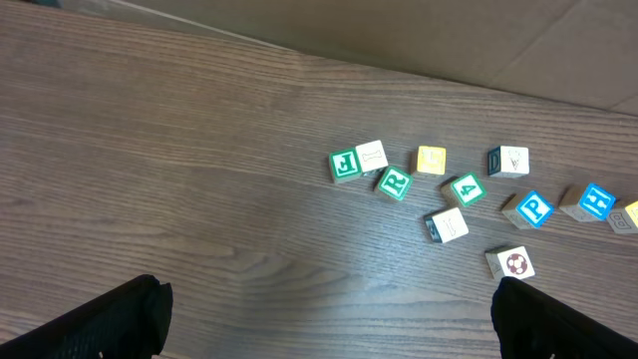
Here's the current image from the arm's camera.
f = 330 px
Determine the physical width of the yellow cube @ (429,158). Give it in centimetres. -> Around 3.5 centimetres, I'd say.
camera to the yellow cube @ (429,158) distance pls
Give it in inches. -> Roughly 14.0 inches.
